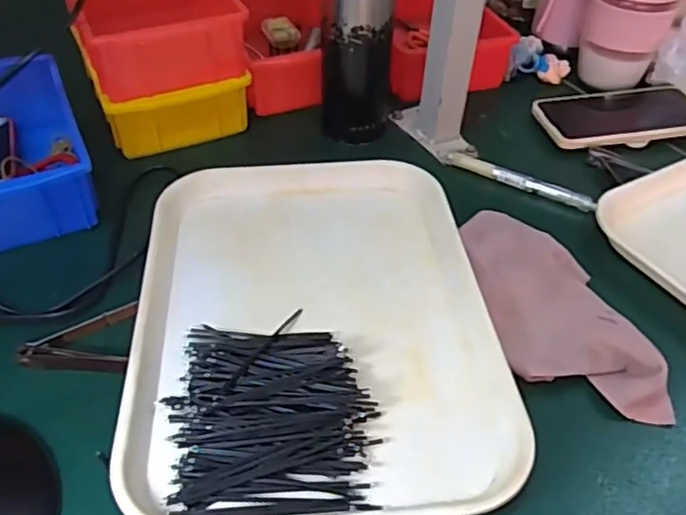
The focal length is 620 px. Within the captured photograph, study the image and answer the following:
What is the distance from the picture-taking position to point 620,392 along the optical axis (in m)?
0.383

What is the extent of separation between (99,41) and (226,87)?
117 millimetres

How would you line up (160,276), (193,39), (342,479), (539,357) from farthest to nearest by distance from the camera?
(193,39)
(160,276)
(539,357)
(342,479)

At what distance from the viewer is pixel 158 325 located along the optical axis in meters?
0.415

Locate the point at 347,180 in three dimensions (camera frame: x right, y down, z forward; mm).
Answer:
(3, -64, 508)

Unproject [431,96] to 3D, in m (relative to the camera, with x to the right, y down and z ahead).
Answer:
(0.080, -0.146, 0.561)

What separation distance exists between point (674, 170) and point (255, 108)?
38.6 cm

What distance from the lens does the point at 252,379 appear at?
37.6cm

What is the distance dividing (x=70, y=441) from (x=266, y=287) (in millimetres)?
156

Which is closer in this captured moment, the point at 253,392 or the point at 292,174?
the point at 253,392

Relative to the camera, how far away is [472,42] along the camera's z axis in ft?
1.708

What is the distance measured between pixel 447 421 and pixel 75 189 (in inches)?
12.32

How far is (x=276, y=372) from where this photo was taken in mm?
381

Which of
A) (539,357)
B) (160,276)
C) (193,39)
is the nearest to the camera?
(539,357)

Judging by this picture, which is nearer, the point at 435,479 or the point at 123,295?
the point at 435,479

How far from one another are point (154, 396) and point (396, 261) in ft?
0.633

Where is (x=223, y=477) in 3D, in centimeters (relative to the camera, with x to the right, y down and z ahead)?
(-6.4, 11.8, 33.7)

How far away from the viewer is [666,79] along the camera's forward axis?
63.1 cm

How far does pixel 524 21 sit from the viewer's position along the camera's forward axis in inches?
30.77

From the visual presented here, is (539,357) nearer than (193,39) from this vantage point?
Yes

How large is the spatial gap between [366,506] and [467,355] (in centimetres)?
11.9

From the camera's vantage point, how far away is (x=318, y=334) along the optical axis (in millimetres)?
414

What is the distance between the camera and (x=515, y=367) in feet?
1.296
